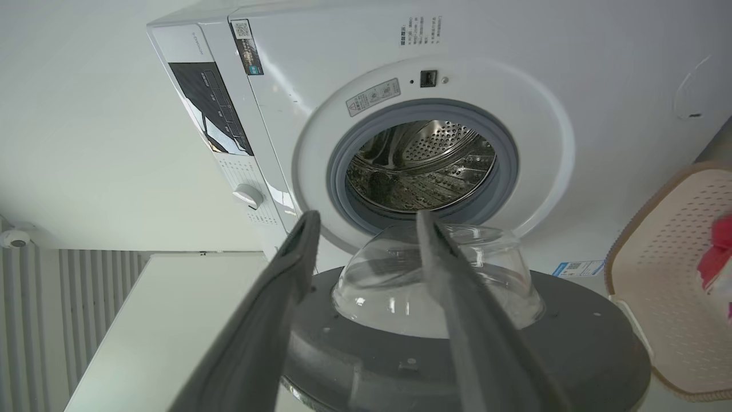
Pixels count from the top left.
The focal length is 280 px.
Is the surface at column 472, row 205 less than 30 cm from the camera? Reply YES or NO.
NO.
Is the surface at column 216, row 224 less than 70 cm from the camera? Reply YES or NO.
NO.
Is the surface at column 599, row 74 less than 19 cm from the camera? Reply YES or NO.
NO.
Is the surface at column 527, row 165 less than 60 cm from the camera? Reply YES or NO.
YES.
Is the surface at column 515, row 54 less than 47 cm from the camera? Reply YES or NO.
YES.
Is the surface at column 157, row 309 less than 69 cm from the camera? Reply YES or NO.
NO.
